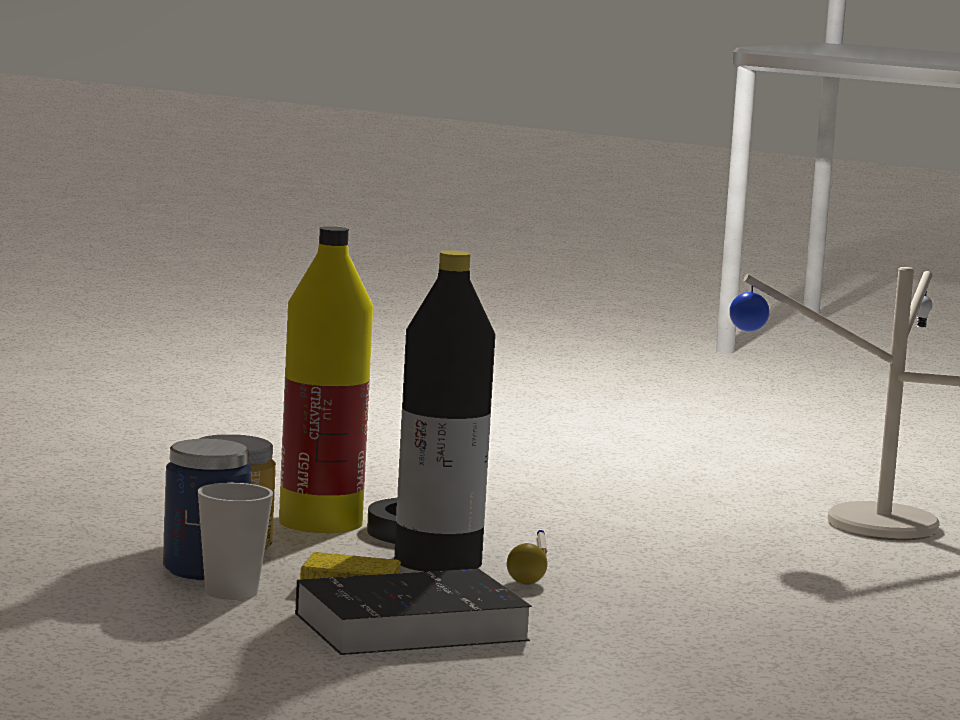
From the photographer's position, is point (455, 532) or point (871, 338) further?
point (871, 338)

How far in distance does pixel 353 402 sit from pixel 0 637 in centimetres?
51.6

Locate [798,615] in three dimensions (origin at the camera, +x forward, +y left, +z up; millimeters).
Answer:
(2248, -302, -243)

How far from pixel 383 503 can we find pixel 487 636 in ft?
1.323

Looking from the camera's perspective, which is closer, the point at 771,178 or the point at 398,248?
the point at 398,248

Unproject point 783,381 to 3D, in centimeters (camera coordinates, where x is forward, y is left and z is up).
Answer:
(340.5, -43.6, -3.1)

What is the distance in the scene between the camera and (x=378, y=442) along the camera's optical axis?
2870 millimetres

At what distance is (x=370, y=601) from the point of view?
2.100 metres

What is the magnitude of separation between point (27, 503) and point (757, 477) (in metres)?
0.862

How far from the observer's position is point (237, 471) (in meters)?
2.243

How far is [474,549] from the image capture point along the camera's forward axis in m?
2.334

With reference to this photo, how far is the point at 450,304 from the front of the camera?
7.506ft

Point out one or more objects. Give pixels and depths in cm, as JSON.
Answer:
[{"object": "cup", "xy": [233, 537], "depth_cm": 217.5}]

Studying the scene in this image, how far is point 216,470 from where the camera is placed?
2.230 meters

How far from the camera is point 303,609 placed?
7.038 feet

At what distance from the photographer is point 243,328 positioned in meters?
3.576

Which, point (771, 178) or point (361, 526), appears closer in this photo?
point (361, 526)

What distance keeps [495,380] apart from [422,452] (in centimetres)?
99.3
